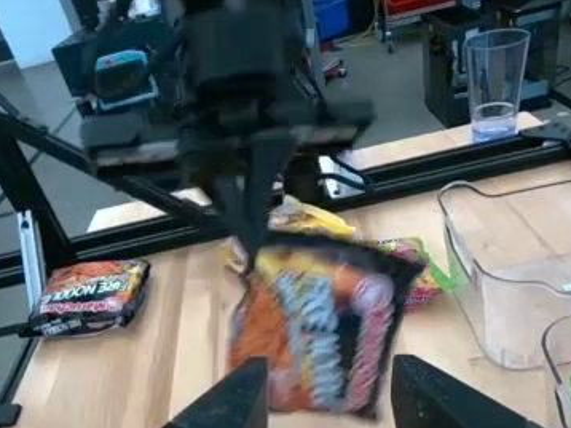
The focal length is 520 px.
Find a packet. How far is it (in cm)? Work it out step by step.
Location: (93, 297)
Edge pixels: (40, 301), (144, 296)
Size in the image = √((144 − 40)² + (301 − 296)²) = 104 px
Actual size ≈ 12.5 cm
Distance = focal length × actual size ÷ size in the image = 520 × 12.5 ÷ 104 = 62.5 cm
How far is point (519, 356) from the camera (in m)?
0.45
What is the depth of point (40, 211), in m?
0.68
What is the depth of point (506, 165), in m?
0.69
